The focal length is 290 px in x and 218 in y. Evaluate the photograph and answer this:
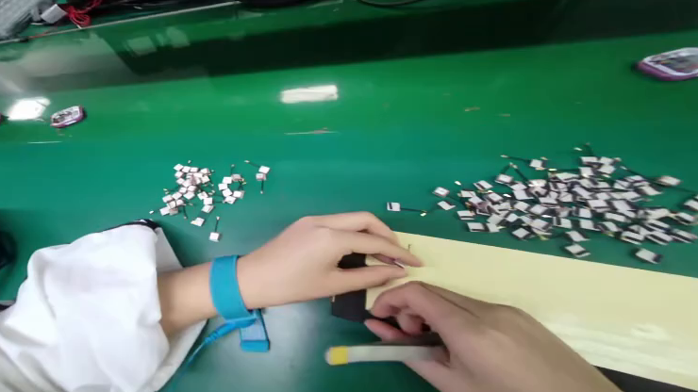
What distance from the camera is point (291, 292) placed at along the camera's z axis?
205 mm

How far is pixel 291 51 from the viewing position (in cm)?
58.3

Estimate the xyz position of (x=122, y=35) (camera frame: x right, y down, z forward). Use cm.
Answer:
(-47.7, -47.8, 46.5)

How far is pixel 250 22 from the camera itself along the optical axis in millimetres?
487

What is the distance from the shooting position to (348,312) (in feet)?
0.805

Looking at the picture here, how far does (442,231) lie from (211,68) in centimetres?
64.8

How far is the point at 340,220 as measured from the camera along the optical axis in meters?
0.228

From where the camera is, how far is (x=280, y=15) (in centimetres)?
47.9

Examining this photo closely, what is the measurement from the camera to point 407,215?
0.919ft

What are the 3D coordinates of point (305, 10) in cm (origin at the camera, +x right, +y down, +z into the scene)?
(-6.0, -43.6, 47.3)

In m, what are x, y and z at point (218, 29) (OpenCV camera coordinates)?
(-0.242, -0.450, 0.492)

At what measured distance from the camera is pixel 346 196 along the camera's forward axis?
28.1 centimetres

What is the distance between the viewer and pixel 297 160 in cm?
30.3

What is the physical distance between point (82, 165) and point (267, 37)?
19.67 inches

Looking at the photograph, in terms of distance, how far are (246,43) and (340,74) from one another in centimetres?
23.0
